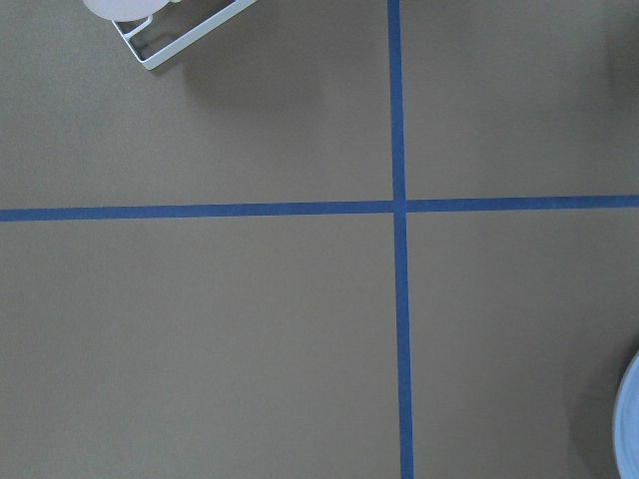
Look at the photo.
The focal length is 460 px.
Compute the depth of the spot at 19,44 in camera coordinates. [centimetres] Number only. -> 39.0
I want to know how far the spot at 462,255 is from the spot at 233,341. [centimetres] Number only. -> 19.3
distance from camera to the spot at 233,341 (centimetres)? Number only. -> 36.8
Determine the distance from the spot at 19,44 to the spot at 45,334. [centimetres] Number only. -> 24.5
